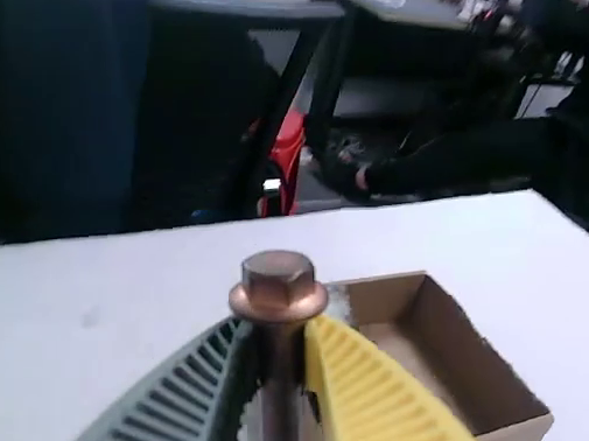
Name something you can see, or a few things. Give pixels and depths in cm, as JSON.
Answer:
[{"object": "bolt", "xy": [277, 284], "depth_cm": 11.4}]

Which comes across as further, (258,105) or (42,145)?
(258,105)

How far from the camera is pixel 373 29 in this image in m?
2.09

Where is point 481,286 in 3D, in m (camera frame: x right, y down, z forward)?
(0.177, 0.063, 0.499)

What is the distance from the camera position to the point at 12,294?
37.7cm

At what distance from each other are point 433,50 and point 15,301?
2.20 meters

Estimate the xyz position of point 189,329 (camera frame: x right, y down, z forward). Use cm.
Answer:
(-7.5, 7.8, 38.1)

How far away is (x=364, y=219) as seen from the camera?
0.54m

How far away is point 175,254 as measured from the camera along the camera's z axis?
0.44m

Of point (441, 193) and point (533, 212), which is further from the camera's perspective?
point (441, 193)

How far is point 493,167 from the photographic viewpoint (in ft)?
5.56

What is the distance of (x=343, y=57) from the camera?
2.11 m

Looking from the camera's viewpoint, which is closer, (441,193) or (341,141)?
(441,193)

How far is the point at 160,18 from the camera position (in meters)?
0.45

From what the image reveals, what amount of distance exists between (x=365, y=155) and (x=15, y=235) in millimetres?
1940

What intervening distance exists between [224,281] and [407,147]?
84.62 inches

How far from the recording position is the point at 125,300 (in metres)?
0.39

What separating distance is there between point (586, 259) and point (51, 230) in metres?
0.55
